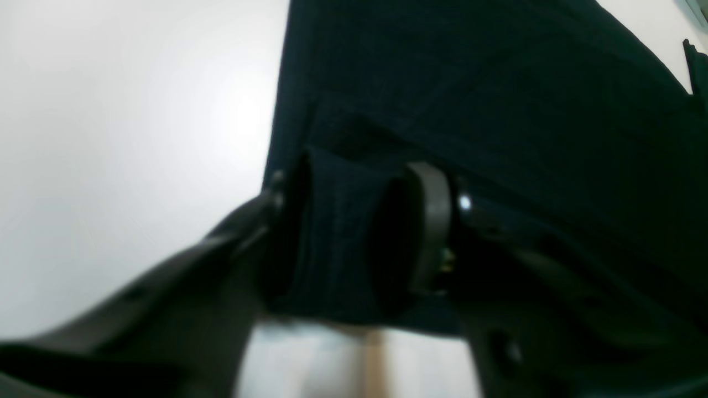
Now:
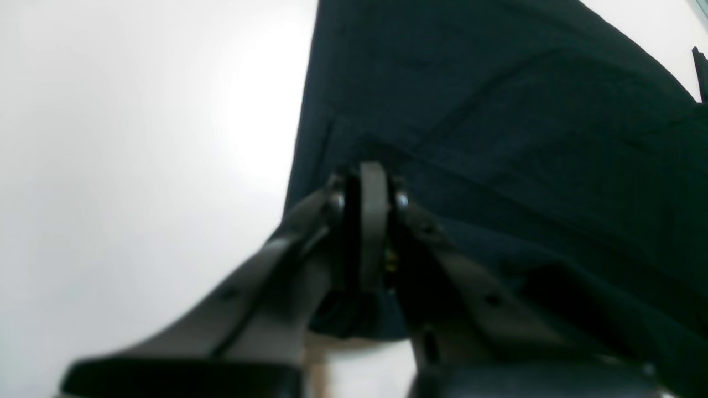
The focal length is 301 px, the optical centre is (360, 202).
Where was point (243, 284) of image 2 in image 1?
on the gripper
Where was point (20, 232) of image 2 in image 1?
out of view
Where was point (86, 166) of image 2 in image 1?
out of view
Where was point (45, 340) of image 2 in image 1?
out of view
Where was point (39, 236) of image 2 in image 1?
out of view
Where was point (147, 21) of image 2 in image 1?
out of view
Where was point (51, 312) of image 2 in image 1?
out of view
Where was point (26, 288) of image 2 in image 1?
out of view
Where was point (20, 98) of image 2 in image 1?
out of view
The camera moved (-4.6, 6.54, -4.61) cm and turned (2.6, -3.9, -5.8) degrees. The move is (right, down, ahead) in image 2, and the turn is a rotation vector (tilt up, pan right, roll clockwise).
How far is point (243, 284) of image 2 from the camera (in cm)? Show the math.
In image 1: it moves with the camera, so can't triangulate
Estimated depth: about 6.6 cm
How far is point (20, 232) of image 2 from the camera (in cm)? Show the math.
In image 1: out of view, so can't triangulate
Estimated depth: about 11.9 cm
